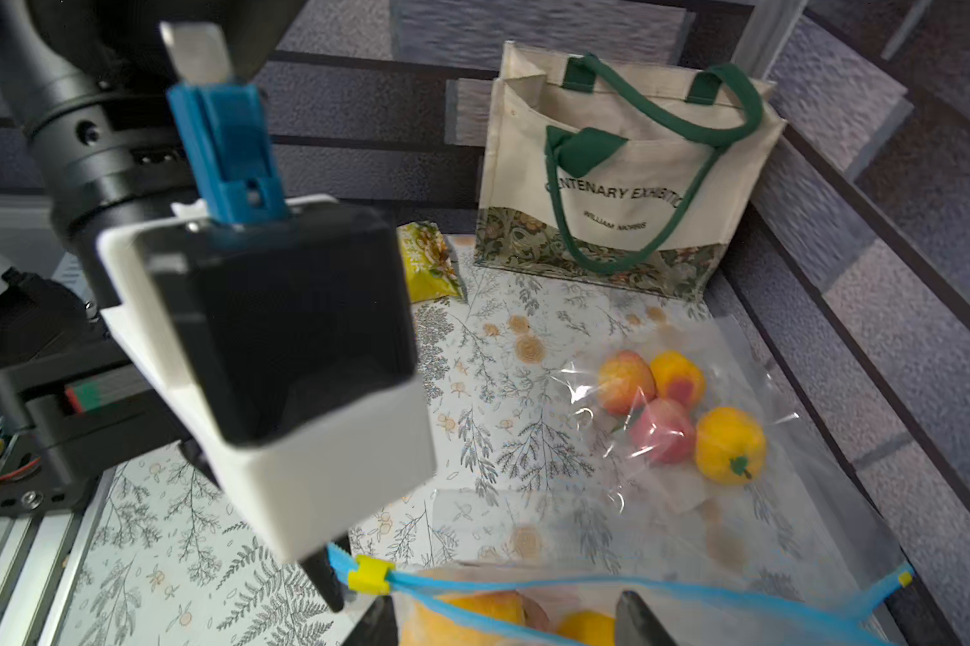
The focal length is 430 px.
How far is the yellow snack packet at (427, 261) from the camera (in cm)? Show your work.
True size: about 10.4 cm
Endpoints: (420, 222), (435, 298)
Size in pixels = sqrt((435 - 420)^2 + (298 - 222)^2) = 77 px
Distance from the camera = focal length * true size / size in pixels = 430 * 10.4 / 77 = 58.1 cm
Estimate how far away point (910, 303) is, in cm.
43.0
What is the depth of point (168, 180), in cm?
12.4
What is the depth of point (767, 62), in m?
0.56
